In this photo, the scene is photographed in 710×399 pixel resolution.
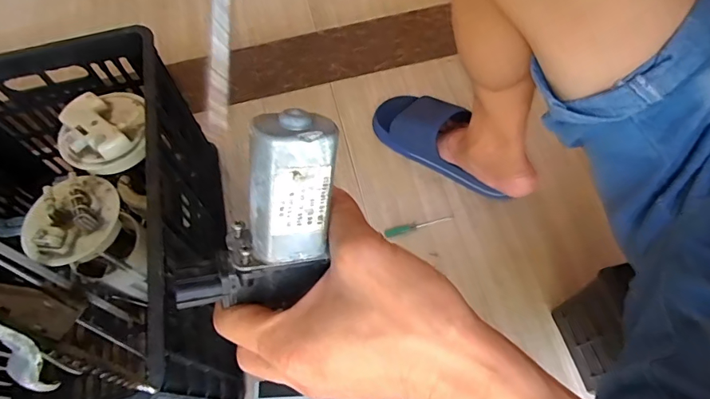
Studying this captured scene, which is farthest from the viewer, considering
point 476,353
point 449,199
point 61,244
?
point 449,199

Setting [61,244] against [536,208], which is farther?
[536,208]

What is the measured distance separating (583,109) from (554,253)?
1.331ft

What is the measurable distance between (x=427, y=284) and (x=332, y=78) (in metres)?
0.750

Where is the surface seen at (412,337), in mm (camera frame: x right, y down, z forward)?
(25, 59, 192)

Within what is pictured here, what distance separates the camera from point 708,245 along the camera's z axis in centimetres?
36.5

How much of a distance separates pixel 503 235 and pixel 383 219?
20.7cm

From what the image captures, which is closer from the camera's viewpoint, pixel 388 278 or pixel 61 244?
pixel 388 278

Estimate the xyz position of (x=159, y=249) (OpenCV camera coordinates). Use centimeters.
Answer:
(-20.3, 5.2, 46.8)

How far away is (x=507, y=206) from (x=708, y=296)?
0.443 metres

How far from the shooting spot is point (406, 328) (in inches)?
7.61

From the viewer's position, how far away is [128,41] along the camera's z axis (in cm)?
61.3

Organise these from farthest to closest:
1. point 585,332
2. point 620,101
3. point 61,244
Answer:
point 585,332, point 61,244, point 620,101

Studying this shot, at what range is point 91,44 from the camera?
602mm

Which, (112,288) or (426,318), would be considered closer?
(426,318)

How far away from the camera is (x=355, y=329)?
0.197 m

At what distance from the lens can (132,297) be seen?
650mm

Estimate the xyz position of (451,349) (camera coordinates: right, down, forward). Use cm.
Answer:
(4.1, 6.4, 19.0)

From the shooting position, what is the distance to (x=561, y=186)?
81.3 cm

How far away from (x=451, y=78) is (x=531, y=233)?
0.343 meters

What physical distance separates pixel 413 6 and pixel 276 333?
0.931 metres

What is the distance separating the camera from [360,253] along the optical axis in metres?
0.202

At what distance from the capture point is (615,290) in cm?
49.1
